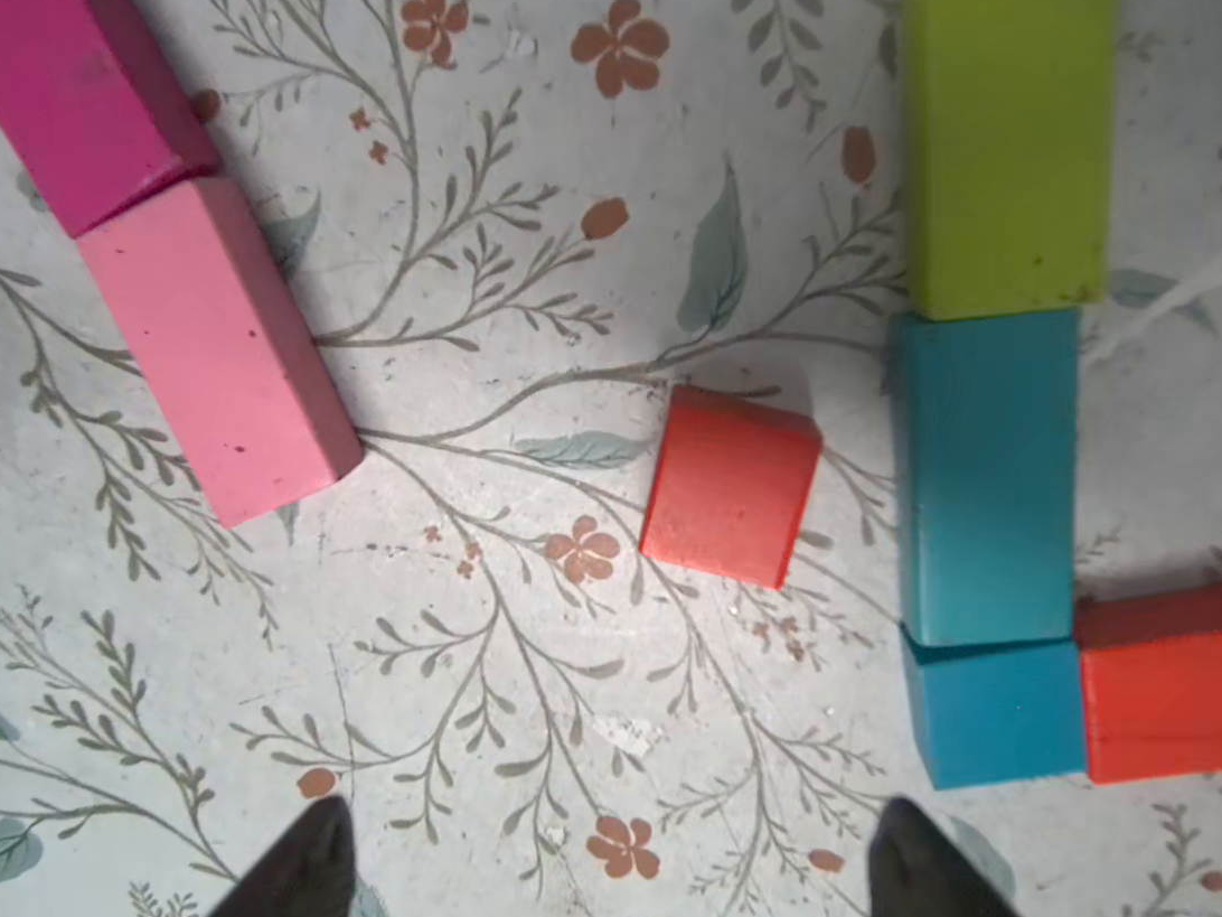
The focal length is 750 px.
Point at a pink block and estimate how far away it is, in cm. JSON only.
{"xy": [212, 323], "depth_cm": 14.5}
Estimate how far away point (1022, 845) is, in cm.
17.3
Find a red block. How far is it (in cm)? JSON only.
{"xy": [741, 454], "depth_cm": 14.2}
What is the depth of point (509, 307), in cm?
15.4
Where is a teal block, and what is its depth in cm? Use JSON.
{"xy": [987, 379], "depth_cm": 13.4}
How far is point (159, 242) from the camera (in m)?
0.14
